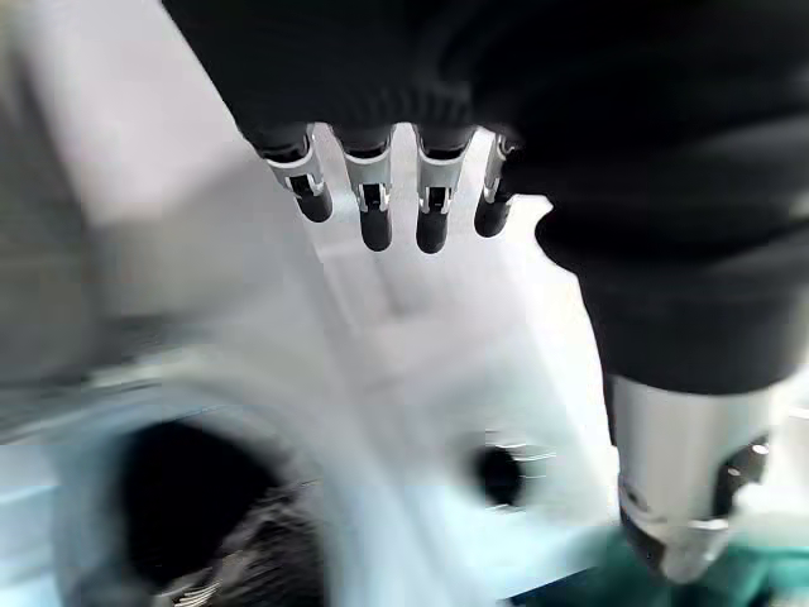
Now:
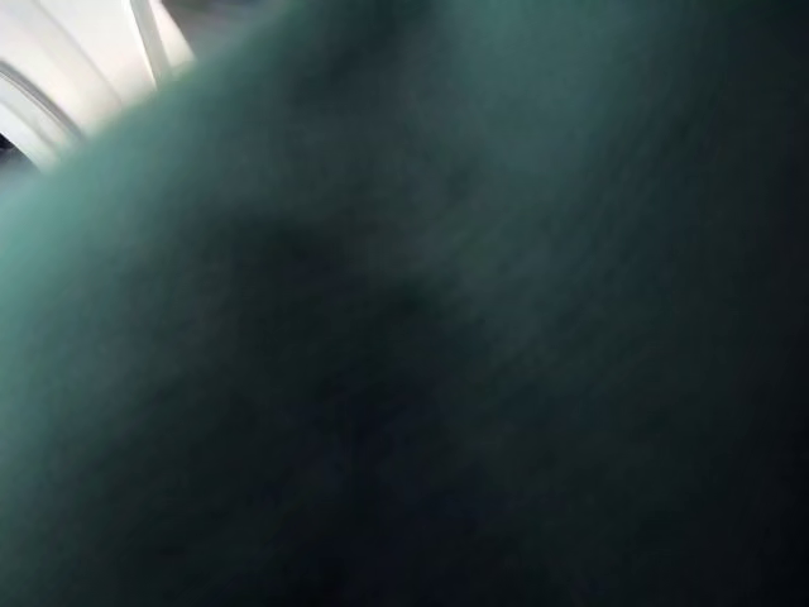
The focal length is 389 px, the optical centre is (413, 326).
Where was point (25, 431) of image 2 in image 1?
out of view
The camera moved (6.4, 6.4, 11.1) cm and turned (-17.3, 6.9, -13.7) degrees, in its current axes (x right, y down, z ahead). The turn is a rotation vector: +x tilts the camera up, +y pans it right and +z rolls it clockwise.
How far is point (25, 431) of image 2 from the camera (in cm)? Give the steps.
Match in image 1: out of view, so can't triangulate
Estimated depth ≈ 4.3 cm
